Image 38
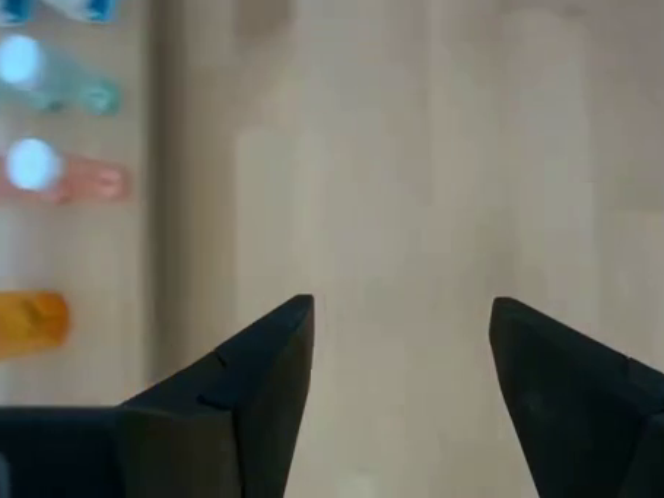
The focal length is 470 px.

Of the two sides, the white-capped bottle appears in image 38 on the left.
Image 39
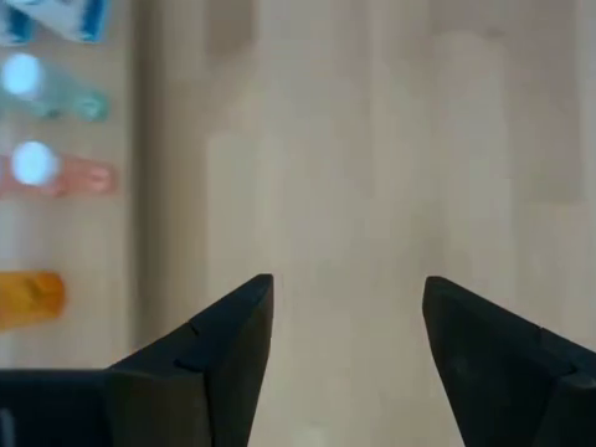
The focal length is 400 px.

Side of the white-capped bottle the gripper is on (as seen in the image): right
